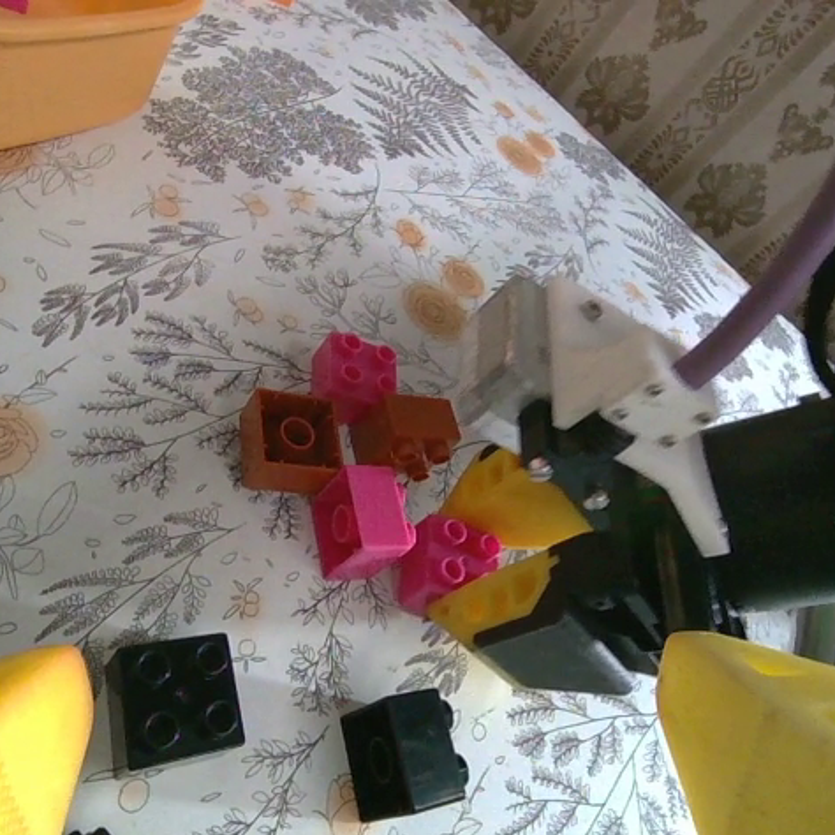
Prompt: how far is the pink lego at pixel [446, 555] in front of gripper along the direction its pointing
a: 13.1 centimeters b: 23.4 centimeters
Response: a

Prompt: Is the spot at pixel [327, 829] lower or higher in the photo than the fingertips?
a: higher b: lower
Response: b

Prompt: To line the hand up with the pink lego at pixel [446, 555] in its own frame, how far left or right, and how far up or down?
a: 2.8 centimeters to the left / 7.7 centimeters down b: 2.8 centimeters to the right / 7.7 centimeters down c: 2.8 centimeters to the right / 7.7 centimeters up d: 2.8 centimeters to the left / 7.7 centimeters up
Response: b

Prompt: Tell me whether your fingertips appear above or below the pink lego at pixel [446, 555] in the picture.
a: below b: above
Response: a

